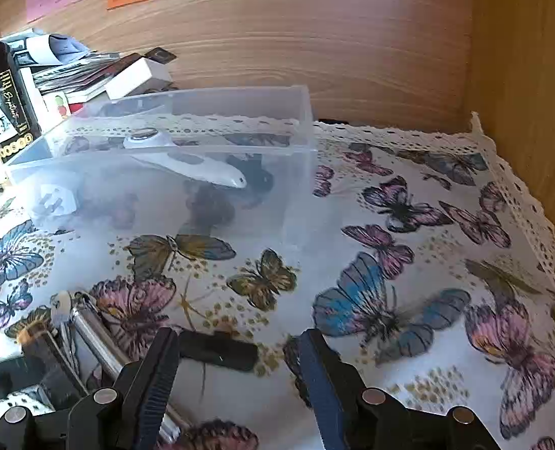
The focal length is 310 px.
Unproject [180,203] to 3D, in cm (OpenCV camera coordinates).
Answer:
(-6.6, -1.6, 20.6)

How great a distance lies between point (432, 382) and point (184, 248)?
0.175 meters

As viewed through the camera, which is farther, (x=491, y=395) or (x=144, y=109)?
(x=144, y=109)

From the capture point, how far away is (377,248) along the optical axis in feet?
0.708

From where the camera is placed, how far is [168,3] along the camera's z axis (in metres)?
0.343

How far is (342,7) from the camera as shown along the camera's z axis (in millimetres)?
333

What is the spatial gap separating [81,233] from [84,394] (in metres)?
0.148

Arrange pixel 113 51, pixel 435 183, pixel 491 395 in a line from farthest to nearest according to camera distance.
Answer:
pixel 113 51 > pixel 435 183 > pixel 491 395

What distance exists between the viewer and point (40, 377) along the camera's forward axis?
10.0 centimetres

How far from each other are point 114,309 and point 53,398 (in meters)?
0.071

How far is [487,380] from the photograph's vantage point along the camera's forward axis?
12.6 centimetres

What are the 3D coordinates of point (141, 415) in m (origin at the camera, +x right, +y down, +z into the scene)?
(-0.033, 0.047, 0.061)

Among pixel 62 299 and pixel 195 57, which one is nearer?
pixel 62 299

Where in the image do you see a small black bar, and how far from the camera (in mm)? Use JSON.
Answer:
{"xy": [218, 349], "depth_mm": 149}

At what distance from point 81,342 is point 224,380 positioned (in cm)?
8.8

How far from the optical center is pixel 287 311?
174mm

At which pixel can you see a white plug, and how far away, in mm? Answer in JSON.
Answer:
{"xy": [56, 200], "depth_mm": 208}

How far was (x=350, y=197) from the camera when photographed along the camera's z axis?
264 mm

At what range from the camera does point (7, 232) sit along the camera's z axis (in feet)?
0.742

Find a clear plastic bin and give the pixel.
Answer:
[296, 164]

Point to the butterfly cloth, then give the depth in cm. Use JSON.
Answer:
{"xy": [423, 255], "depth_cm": 21.0}

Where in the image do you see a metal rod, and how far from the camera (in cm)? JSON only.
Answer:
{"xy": [104, 336], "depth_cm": 14.3}
